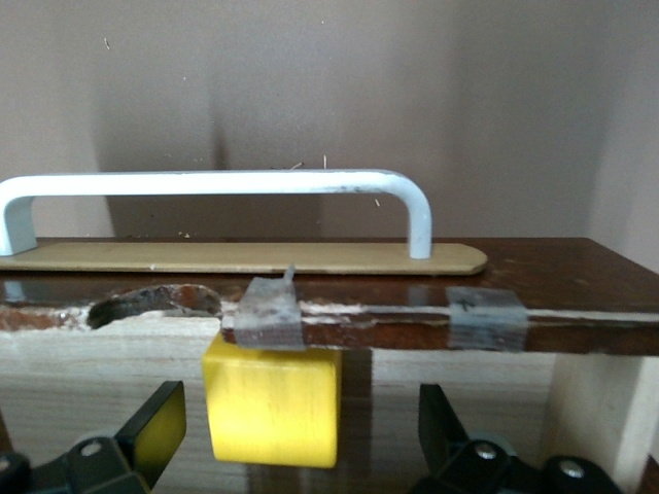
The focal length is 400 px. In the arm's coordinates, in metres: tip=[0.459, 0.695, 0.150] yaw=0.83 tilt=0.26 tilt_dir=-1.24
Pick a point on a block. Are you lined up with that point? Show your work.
Block: at (273, 408)
Going straight down, the gripper lands at: (305, 393)
Error right in the picture ≈ -0.009 m
Error up in the picture ≈ 0.008 m, ignoring height (the point only appears below the landing spot because of the viewpoint)
Picture right, in the arm's axes = (cos(yaw), sin(yaw)) = (cos(0.83), sin(0.83)) = (0.675, 0.738)
Picture up, in the arm's axes = (-sin(yaw), cos(yaw)) = (-0.738, 0.675)
Move = error right × picture right + error up × picture up = -0.009 × (0.675, 0.738) + 0.008 × (-0.738, 0.675) = (-0.012, -0.001) m
Goal = tip + move = (0.459, 0.695) + (-0.012, -0.001) = (0.447, 0.694) m
Distance to move = √((-0.012)² + (-0.001)²) = 0.012 m
Lined up (within 0.02 m)? 0.012 < 0.02, so yes
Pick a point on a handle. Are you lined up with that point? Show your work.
Handle: at (206, 185)
Going straight down, the gripper lands at: (305, 393)
Error right in the picture ≈ -0.031 m
Error up in the picture ≈ 0.087 m
Picture right, in the arm's axes = (cos(yaw), sin(yaw)) = (cos(0.83), sin(0.83)) = (0.675, 0.738)
Picture up, in the arm's axes = (-sin(yaw), cos(yaw)) = (-0.738, 0.675)
Move = error right × picture right + error up × picture up = -0.031 × (0.675, 0.738) + 0.087 × (-0.738, 0.675) = (-0.085, 0.036) m
Goal = tip + move = (0.459, 0.695) + (-0.085, 0.036) = (0.374, 0.731) m
Distance to move = √((-0.085)² + 0.036²) = 0.092 m
Lined up (within 0.02 m)? 0.092 ≥ 0.02, so no
